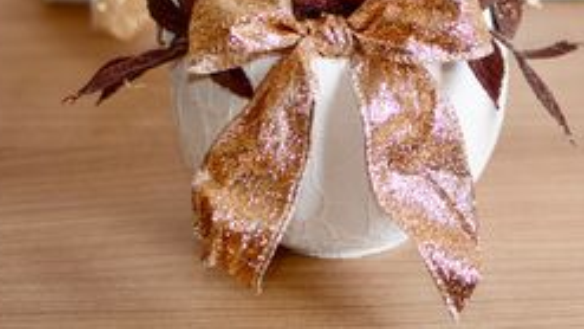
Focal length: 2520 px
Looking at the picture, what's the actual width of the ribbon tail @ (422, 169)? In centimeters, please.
3.6 cm
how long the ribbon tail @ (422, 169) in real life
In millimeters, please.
95 mm
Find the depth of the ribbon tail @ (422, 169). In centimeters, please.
93.2 cm
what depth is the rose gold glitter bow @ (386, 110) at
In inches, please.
36.3 in
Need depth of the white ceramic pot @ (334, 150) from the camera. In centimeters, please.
93.4 cm
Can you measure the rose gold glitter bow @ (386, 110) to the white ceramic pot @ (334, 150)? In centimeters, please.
2.8 cm
